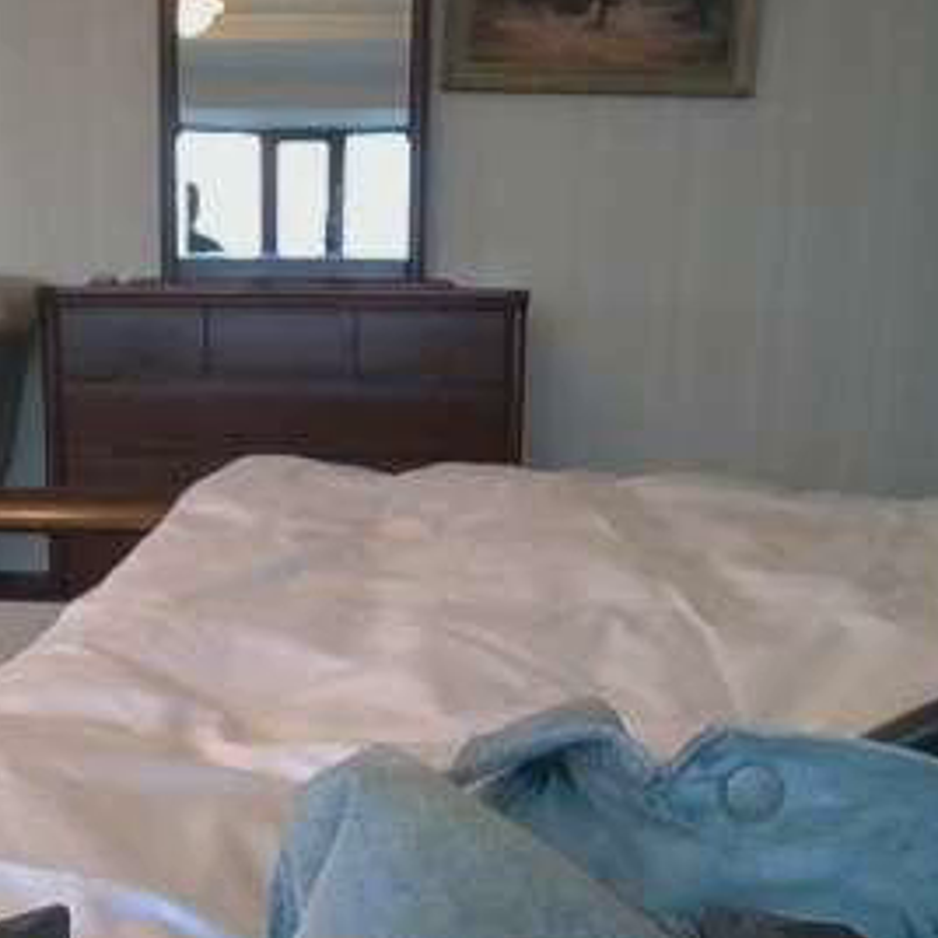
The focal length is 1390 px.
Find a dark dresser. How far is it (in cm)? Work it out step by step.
Pixel: (173, 379)
Endpoints: (47, 388), (523, 388)
Apparent span = 523 - 47 = 476 px
Actual span ≈ 112.7 cm
Depth = focal length * actual span / apparent span = 1390 * 112.7 / 476 = 329.1 cm
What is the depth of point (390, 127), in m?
3.558
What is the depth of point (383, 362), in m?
3.248
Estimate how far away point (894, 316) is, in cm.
364.2
